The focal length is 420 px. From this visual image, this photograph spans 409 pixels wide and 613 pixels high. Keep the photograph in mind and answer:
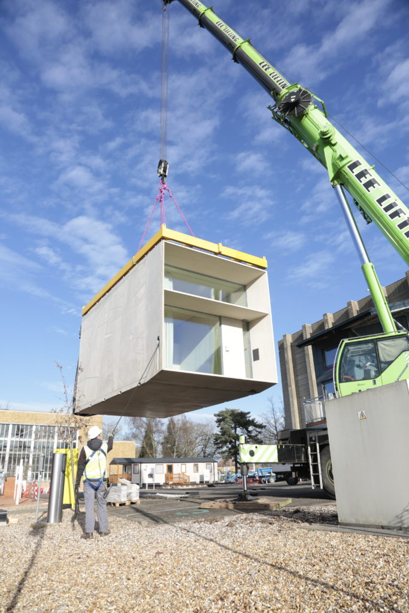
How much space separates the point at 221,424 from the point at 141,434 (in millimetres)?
14031

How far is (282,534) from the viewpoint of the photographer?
18.6 ft

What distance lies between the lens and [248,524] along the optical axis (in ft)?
22.4

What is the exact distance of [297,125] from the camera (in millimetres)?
12523

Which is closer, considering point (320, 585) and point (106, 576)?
point (320, 585)

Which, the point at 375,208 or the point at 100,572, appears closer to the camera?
the point at 100,572

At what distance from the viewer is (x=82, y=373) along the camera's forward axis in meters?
13.6

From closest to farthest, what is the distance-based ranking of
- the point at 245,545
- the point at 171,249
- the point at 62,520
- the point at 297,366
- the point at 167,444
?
the point at 245,545, the point at 62,520, the point at 171,249, the point at 297,366, the point at 167,444

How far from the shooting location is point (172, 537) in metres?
6.01

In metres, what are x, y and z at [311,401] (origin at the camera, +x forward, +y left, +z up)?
(17.02, -4.37, -3.89)

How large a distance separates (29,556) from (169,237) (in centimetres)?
711

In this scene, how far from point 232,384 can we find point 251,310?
200cm

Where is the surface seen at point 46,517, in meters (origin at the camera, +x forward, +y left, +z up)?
(9.72, 3.70, -4.94)

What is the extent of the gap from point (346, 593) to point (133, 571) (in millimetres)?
2149

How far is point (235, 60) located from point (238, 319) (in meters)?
9.07

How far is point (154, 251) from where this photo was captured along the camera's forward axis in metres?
10.5

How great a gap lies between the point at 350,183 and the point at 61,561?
10.5 m

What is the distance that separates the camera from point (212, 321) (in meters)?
11.4

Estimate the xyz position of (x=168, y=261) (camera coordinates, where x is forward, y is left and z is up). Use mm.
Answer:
(10852, 939, 1181)

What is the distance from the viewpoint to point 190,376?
9.86 meters

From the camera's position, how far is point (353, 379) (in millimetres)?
8609

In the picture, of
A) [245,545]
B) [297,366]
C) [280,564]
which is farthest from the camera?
[297,366]

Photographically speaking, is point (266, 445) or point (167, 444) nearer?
point (266, 445)
